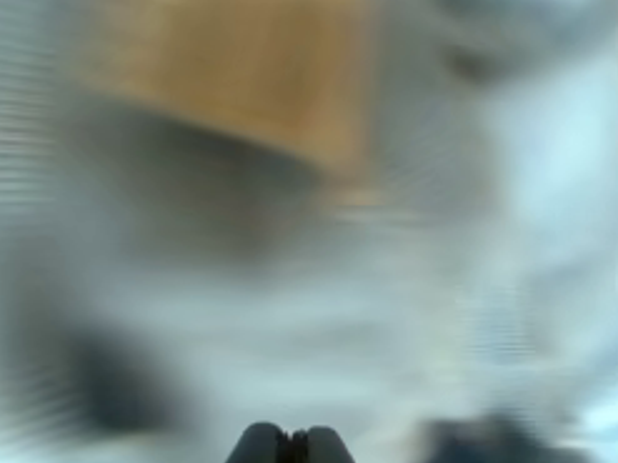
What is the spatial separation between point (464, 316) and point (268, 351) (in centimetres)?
4.6

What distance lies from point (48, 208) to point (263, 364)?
0.200 feet

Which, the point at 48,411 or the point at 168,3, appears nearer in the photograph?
the point at 168,3

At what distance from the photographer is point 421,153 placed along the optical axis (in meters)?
0.174

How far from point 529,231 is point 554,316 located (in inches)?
0.92

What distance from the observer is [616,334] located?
0.196 m

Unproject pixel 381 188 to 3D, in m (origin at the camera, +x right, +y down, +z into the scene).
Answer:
(0.016, -0.009, 0.176)

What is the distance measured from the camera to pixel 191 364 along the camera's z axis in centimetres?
19.2

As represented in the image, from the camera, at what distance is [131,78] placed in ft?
0.536

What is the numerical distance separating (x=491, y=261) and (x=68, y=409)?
105 millimetres

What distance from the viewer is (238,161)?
0.172 meters

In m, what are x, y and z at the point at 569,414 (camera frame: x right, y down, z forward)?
(0.064, 0.044, 0.204)

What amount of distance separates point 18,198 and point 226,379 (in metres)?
0.063

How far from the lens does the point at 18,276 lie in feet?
0.590

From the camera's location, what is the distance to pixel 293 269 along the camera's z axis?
18.3 cm

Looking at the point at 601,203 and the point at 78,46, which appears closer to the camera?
the point at 78,46

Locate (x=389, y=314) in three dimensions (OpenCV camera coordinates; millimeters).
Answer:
(18, 19, 189)

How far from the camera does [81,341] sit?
0.615 ft

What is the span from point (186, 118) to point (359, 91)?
3.6 cm

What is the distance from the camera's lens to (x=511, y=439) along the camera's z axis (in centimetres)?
20.6
